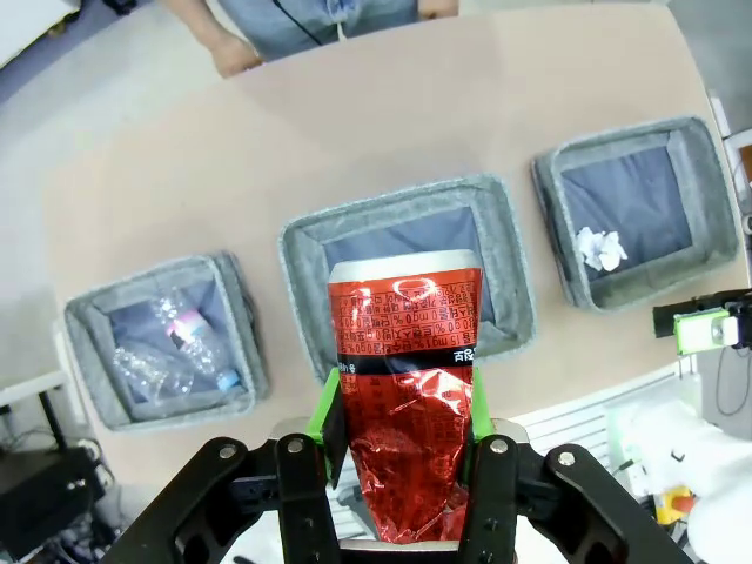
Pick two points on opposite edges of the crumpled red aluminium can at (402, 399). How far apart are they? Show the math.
True size ≈ 3.9 cm
Edges: (345, 405), (472, 392)
Apparent size = √((472 - 345)² + (405 - 392)²) = 128 px
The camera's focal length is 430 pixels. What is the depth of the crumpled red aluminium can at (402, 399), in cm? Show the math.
Distance from the camera = focal length × true size / apparent size = 430 × 3.9 / 128 = 13.1 cm
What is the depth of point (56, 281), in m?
0.610
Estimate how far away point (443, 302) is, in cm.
11.8
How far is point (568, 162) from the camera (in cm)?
54.1
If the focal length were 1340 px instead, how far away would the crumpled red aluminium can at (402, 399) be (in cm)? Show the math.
Distance from the camera = focal length × true size / apparent size = 1340 × 3.9 / 128 = 40.8 cm
